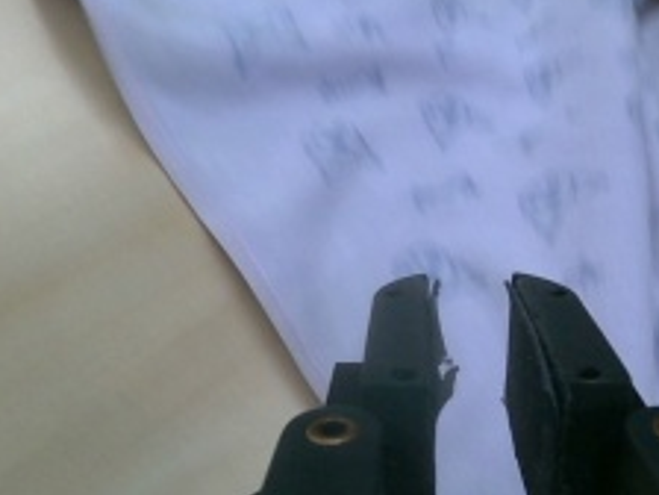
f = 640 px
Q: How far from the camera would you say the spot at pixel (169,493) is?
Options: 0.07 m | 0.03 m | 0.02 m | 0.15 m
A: 0.15 m
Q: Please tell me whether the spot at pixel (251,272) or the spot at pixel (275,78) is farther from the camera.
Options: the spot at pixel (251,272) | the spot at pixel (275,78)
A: the spot at pixel (275,78)
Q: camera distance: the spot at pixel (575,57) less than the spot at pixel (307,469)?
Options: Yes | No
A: No
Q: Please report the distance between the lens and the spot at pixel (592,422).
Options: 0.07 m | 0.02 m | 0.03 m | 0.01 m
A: 0.07 m
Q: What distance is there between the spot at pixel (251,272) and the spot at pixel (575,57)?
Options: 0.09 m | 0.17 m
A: 0.17 m
